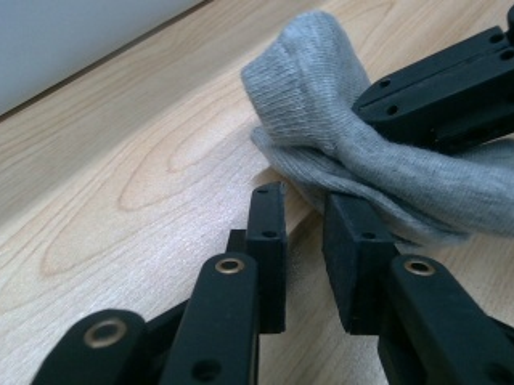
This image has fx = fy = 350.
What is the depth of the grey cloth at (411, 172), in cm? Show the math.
Actual span ≈ 7.2 cm
Edges: (251, 63), (503, 235)
Span in the image = √((503 − 251)² + (235 − 63)²) = 305 px
Depth = focal length × actual span ÷ span in the image = 350 × 7.2 ÷ 305 = 8.3 cm
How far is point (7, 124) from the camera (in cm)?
13.7
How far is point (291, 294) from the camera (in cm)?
10.5
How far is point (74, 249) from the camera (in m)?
0.111
